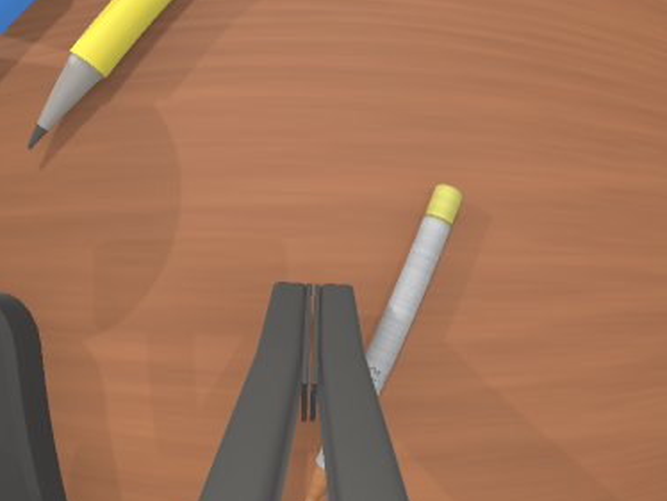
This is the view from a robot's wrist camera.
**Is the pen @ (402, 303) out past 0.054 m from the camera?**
Yes

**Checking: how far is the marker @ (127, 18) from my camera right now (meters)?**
Approximately 0.123 m

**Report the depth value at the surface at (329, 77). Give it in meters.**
Approximately 0.139 m

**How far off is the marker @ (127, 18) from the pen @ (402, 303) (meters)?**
Approximately 0.128 m

